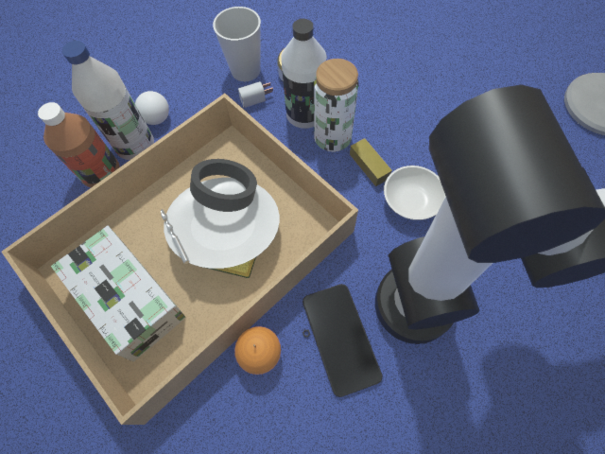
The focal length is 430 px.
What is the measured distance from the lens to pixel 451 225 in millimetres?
334

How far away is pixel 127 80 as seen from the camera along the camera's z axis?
815 mm

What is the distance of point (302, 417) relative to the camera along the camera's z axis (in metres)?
0.561

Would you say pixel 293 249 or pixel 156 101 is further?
pixel 156 101

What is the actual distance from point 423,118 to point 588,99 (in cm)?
28.8

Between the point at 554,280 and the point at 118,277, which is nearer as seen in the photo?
the point at 554,280

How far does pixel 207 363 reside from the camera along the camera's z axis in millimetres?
581

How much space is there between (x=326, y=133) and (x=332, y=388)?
384 mm

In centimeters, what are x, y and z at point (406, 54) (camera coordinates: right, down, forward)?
(20.1, -33.4, 82.6)

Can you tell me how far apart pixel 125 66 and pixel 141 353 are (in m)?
0.557

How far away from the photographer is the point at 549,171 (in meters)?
0.250

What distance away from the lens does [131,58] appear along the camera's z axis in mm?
839

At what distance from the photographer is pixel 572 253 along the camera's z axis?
0.371 meters

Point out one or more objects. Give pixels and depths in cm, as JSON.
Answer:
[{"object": "bowl", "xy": [414, 192], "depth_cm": 69.4}, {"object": "bottle", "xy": [107, 102], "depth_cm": 61.5}, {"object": "cup", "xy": [242, 48], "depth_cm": 72.5}, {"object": "block", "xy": [370, 162], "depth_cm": 69.5}]

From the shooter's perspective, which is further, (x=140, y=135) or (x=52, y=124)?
(x=140, y=135)

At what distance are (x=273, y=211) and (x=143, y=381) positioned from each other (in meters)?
0.300

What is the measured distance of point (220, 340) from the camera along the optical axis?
55.0 cm

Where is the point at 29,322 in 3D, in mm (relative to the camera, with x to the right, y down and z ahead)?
(-399, 139, 624)
